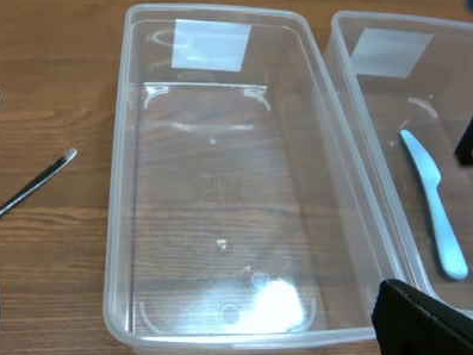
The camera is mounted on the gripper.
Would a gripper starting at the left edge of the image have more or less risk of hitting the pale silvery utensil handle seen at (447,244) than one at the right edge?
less

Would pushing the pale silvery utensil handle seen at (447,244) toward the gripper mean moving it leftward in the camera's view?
yes

